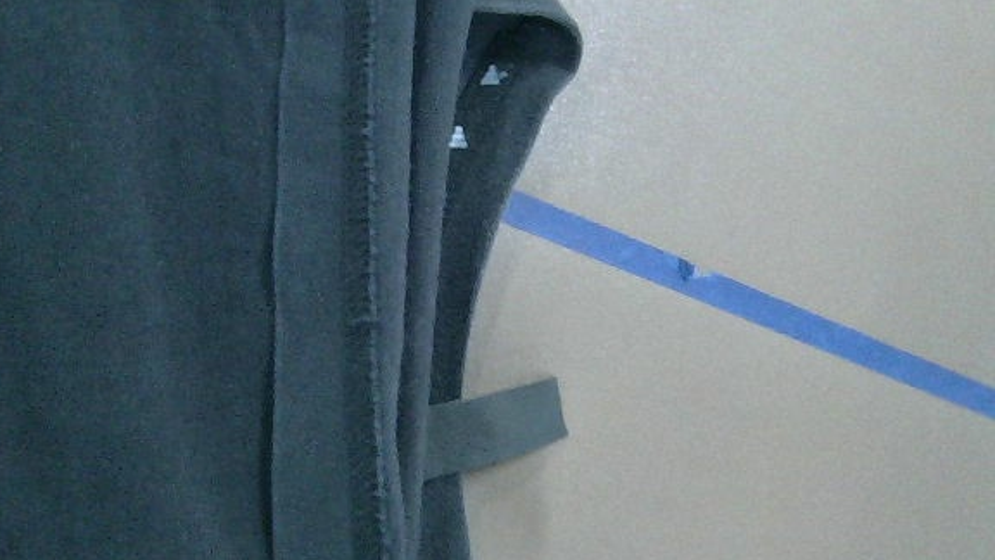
Quick one: is the small cloth strip under 2.7 cm wide? Write 1 for yes and 0 for no.
1
